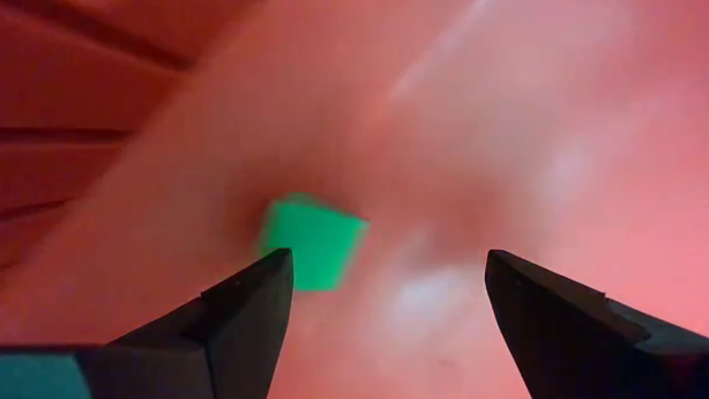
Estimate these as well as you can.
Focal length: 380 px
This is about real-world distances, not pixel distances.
**Question:** Let me check the distance from pixel x=8, y=93 to pixel x=216, y=39.
**Answer:** Roughly 6.3 centimetres.

**Question:** Estimate the camera's range to pixel x=534, y=76.
**Answer:** Roughly 13.6 centimetres.

**Question:** What's the z-distance of pixel x=459, y=163 from the camera?
**Answer:** Roughly 14.1 centimetres.

**Question:** How much farther than pixel x=52, y=351 is pixel x=216, y=39 from the camera?
**Answer:** Roughly 9.1 centimetres.

**Question:** Camera distance of pixel x=456, y=10?
**Answer:** Roughly 13.3 centimetres.

**Question:** What is the true 3D distance from pixel x=52, y=351 to pixel x=456, y=10?
**Answer:** Roughly 14.3 centimetres.

**Question:** Range to pixel x=71, y=110?
**Answer:** Roughly 9.6 centimetres.

